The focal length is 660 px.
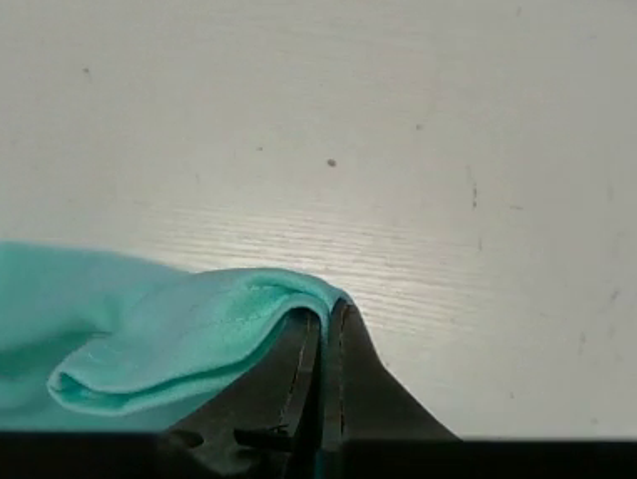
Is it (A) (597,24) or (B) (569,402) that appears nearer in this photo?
(B) (569,402)

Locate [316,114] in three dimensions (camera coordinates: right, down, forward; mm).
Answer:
(-1, -97, 513)

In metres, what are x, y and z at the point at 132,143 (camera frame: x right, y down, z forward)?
(-0.142, -0.074, 0.513)

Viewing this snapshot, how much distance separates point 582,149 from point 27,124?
17.02 inches

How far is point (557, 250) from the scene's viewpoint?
0.484 metres

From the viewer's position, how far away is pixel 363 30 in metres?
0.526

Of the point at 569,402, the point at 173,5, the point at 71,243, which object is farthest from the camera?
the point at 173,5

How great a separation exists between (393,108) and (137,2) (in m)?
0.225

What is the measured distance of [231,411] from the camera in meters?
0.086

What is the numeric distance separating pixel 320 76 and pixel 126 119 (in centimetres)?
15.5

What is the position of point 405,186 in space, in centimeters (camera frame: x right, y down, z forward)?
(6.7, -4.0, 49.8)

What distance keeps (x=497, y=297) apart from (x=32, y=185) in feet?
1.184

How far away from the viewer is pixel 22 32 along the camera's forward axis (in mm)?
537

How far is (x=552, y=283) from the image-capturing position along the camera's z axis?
1.571 feet

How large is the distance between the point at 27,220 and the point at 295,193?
0.202 m

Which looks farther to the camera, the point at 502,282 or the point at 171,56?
the point at 171,56

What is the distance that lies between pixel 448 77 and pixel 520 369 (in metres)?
0.231

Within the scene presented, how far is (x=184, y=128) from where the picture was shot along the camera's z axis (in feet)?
1.687

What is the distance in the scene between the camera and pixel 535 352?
0.469 meters

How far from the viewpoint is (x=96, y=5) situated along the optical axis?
539 mm

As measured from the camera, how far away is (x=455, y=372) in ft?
1.535

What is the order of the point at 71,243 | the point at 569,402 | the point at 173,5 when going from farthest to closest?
the point at 173,5 → the point at 71,243 → the point at 569,402

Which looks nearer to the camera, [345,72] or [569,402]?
[569,402]
